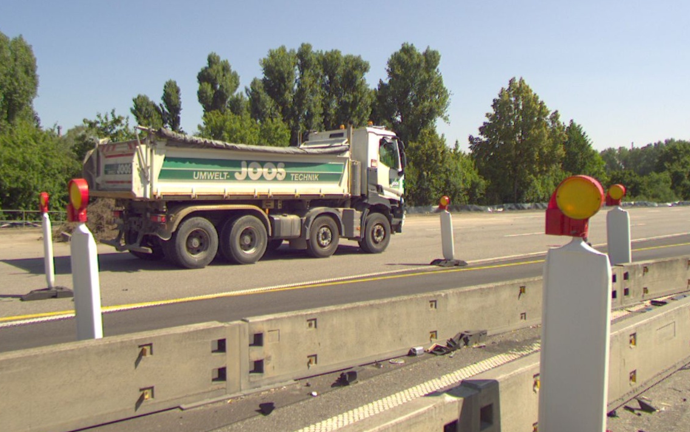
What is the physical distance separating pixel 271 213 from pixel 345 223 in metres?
2.38

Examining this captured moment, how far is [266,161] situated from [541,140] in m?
49.0

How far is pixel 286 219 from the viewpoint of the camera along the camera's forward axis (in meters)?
14.1

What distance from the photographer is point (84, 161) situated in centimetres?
1278

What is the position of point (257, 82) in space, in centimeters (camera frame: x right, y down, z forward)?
(-1150, -1693, 7806)

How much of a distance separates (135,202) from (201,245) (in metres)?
1.68

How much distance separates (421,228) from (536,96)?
1494 inches

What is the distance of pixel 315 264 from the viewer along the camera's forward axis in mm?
13361

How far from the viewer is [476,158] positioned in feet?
181

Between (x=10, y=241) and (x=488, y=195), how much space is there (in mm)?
47297

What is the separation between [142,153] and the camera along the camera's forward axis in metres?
11.2

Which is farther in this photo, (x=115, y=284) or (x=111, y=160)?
(x=111, y=160)

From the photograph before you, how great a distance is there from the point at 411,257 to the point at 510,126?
46618 millimetres

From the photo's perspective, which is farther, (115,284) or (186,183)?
(186,183)

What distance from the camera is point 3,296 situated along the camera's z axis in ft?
27.6

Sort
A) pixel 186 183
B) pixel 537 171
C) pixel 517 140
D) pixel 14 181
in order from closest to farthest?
pixel 186 183 < pixel 14 181 < pixel 517 140 < pixel 537 171

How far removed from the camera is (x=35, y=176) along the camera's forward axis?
98.3 ft

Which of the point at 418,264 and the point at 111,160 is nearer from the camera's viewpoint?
the point at 111,160

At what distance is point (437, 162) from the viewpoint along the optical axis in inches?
1982

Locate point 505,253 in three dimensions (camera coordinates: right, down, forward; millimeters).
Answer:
(4259, 950, 17135)

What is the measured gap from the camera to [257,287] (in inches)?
395

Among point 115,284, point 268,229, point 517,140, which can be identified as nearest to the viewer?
point 115,284

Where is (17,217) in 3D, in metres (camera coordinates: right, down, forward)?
(-17.34, 0.10, 30.03)
